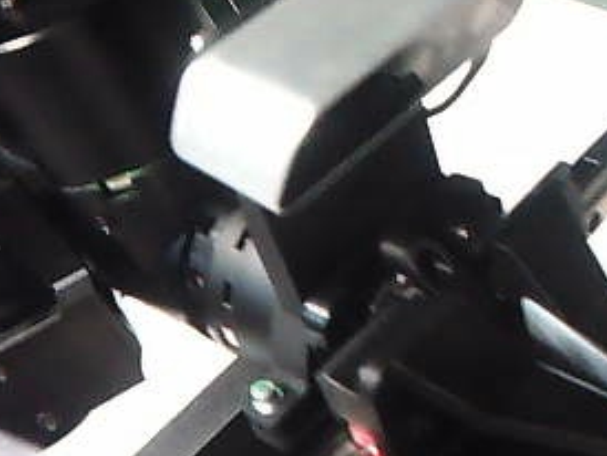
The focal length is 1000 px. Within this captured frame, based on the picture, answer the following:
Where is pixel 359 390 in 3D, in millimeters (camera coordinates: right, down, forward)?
(11, 33, 204)

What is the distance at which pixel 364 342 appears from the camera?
0.208m

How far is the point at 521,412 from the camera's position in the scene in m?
0.207

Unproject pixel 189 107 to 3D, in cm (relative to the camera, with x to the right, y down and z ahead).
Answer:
(-2.0, -2.2, 18.6)

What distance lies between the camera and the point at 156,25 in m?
0.248

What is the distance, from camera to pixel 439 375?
20.6cm

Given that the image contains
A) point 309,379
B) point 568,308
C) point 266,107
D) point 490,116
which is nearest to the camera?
point 266,107

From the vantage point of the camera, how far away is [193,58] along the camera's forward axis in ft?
0.600

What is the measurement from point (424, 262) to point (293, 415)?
46 millimetres

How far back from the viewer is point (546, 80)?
1.464 feet

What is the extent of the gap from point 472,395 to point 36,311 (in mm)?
124

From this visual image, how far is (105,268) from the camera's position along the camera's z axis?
11.15 inches

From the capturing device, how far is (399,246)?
0.226 m

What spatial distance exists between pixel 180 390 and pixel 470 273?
24.6cm

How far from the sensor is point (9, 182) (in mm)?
274

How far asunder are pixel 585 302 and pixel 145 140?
11.4cm

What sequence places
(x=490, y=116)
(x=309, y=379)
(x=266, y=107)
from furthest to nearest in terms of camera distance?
(x=490, y=116) > (x=309, y=379) > (x=266, y=107)

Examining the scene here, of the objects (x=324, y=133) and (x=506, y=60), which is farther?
(x=506, y=60)

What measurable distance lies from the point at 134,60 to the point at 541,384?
12.1 centimetres

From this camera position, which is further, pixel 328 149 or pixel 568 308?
pixel 568 308

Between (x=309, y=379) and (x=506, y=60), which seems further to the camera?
(x=506, y=60)

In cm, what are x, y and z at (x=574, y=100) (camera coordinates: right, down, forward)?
(12.0, -5.7, 43.8)

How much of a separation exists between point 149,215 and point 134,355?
4.5cm
